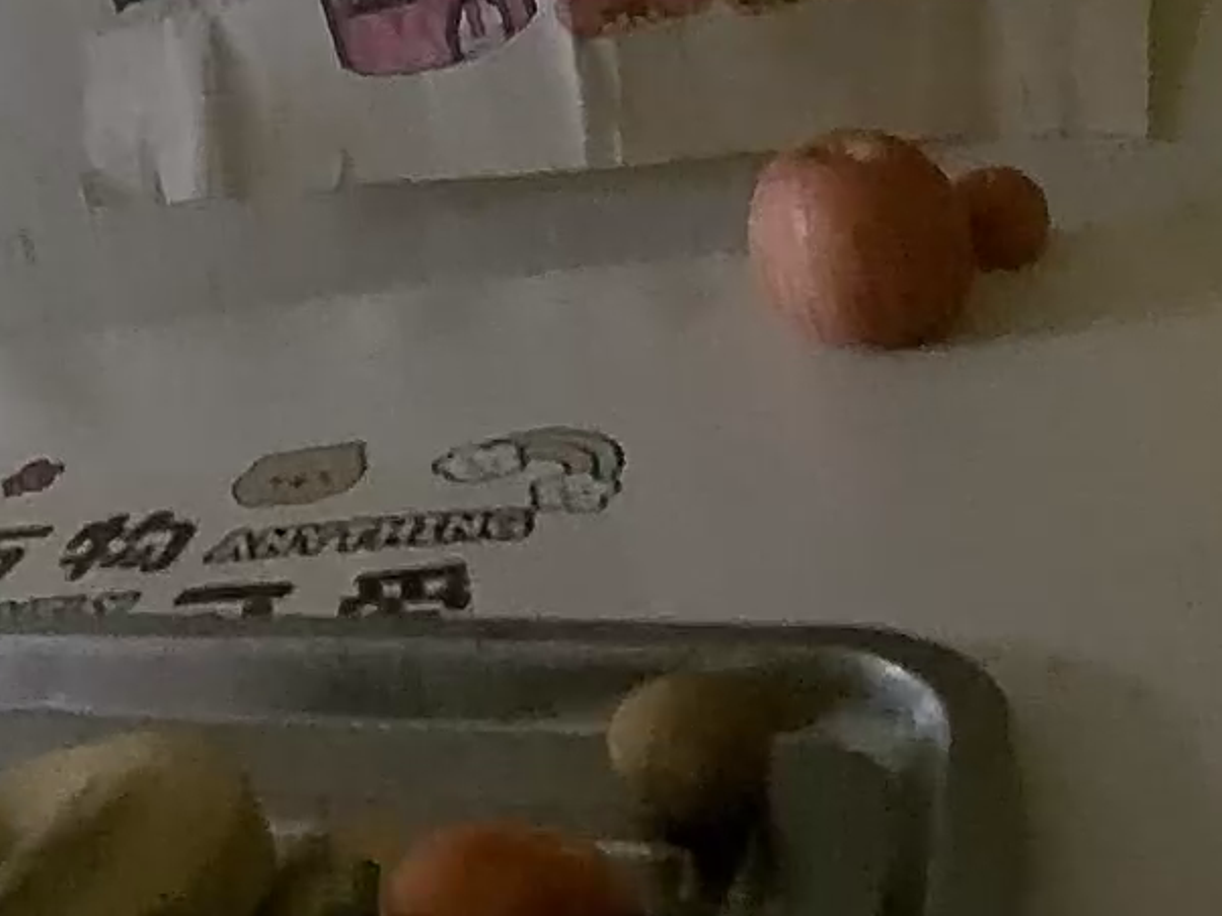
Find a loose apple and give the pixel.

(856, 240)

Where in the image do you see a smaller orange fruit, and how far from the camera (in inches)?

(1004, 215), 17.2 inches

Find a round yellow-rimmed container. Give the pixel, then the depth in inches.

The camera can't see the round yellow-rimmed container from here.

